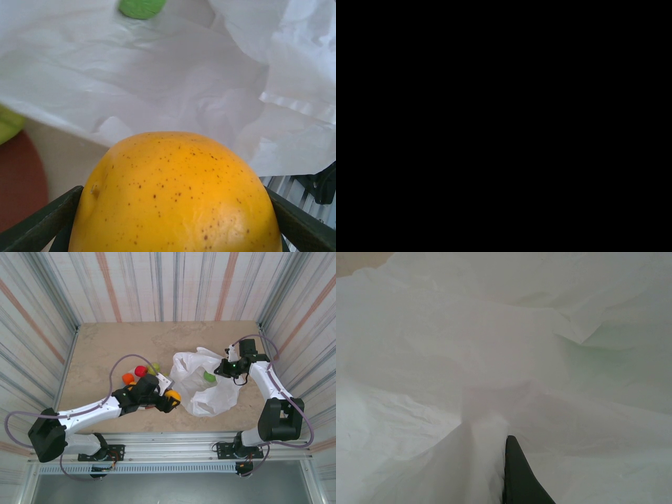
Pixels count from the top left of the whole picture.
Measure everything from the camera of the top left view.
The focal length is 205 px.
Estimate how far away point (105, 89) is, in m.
0.24
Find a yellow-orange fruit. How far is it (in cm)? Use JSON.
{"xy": [173, 194], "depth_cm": 6.2}
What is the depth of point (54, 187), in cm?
19.1
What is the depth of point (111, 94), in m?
0.24
